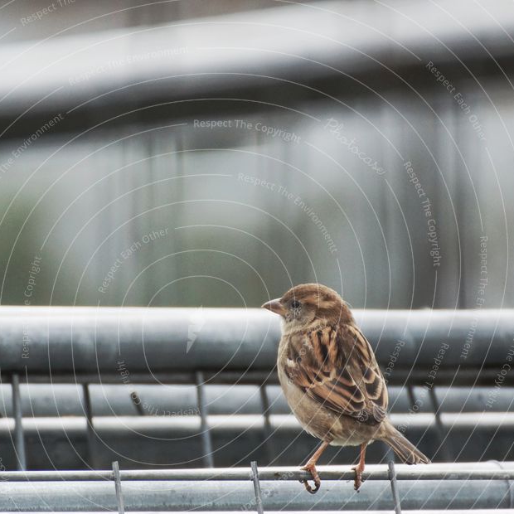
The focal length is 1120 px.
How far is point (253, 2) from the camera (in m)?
0.75
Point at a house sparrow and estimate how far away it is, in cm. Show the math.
Pixel: (333, 378)
Opposite edges: (293, 287), (360, 486)
Size in pixels = √((360 - 293)² + (486 - 287)²) = 210 px
Physical size ≈ 13.0 cm
Distance = focal length × physical size / size in pixels = 1120 × 13.0 / 210 = 69.3 cm
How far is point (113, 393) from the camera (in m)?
0.90
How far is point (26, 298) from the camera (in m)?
0.75
